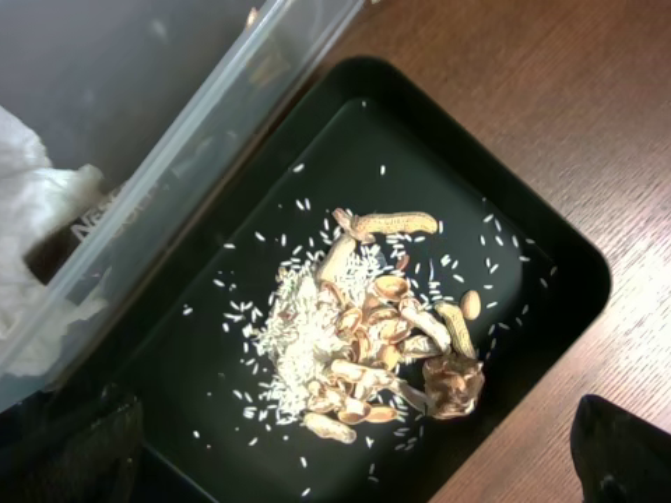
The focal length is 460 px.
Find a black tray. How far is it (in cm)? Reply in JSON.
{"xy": [365, 123], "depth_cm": 27.0}
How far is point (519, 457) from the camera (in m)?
0.279
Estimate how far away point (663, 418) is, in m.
0.276
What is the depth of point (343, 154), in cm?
27.1
